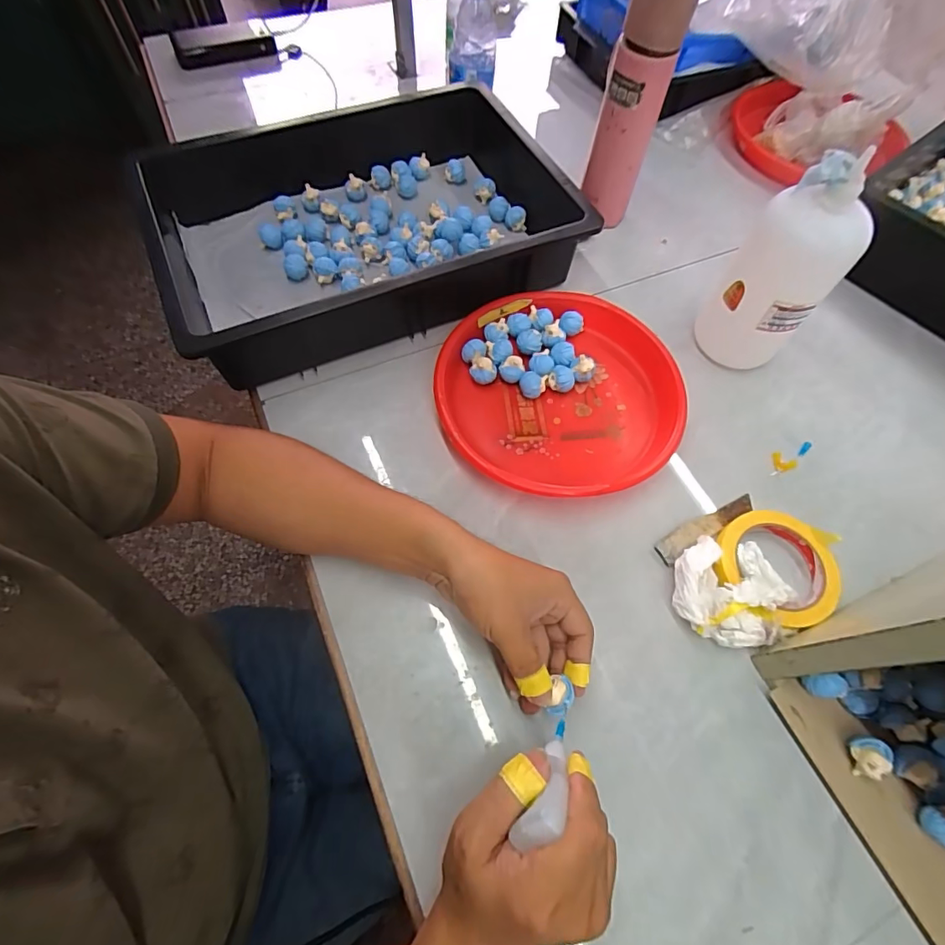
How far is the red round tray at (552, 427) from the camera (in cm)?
51.9
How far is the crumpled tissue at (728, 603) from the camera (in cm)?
42.3
